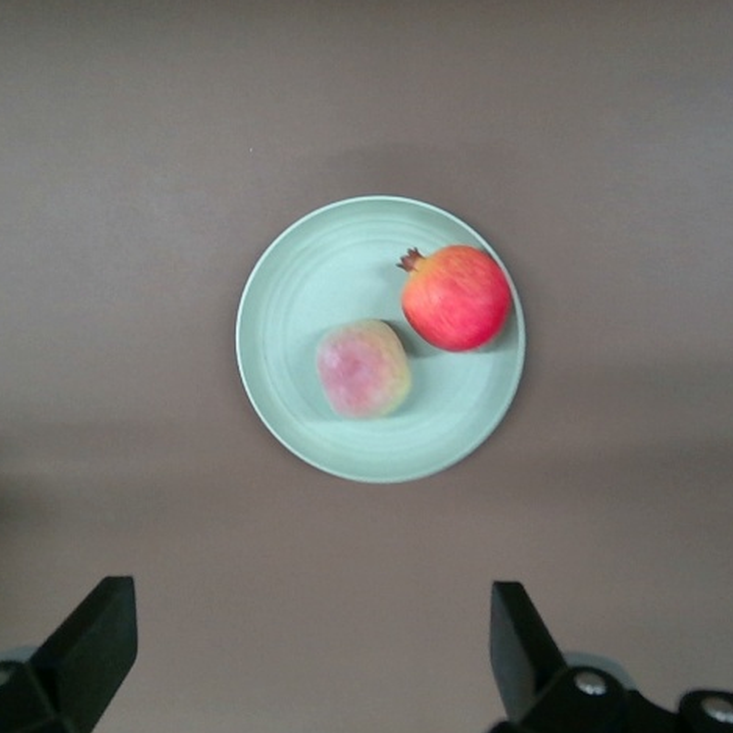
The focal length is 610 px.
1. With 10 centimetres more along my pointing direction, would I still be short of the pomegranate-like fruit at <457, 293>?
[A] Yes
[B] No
A
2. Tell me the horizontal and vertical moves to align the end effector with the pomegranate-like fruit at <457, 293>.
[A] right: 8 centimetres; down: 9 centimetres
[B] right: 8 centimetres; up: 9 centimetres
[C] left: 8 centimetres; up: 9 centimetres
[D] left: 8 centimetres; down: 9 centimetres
B
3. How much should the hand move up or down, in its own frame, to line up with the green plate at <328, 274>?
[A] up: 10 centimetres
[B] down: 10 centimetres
A
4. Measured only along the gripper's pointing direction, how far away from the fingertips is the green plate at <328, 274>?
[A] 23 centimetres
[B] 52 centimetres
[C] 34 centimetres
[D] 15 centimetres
C
